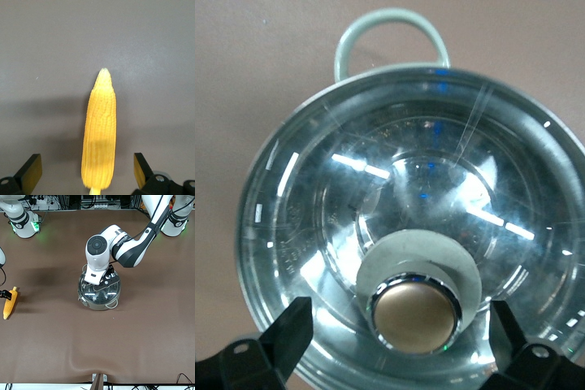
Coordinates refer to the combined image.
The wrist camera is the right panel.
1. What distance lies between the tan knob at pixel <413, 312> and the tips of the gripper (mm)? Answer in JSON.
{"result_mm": 27}
